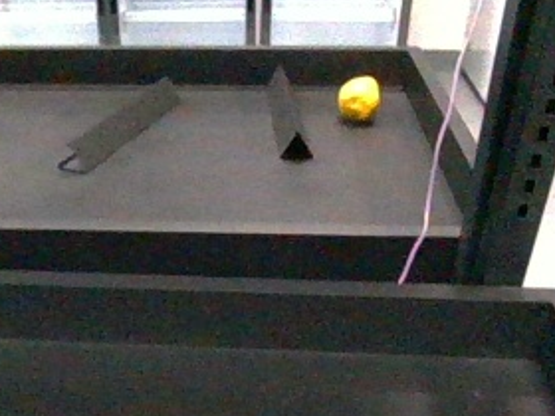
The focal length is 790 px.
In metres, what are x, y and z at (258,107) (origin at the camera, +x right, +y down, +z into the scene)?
(-0.038, -0.177, 1.470)

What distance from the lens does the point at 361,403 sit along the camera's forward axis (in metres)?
0.74

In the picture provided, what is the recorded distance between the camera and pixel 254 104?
1.49 m

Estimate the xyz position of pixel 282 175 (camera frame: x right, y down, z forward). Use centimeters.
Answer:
(0.5, -4.6, 119.4)

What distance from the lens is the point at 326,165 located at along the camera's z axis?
4.035ft

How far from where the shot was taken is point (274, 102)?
4.724 feet

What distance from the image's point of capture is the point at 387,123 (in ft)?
4.64

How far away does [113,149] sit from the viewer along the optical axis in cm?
126.4

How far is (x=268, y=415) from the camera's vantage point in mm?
721

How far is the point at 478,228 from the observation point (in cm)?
82.3

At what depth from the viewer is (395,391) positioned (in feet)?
2.51

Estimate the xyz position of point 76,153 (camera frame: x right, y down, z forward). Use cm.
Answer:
(-31.1, -8.4, 121.5)
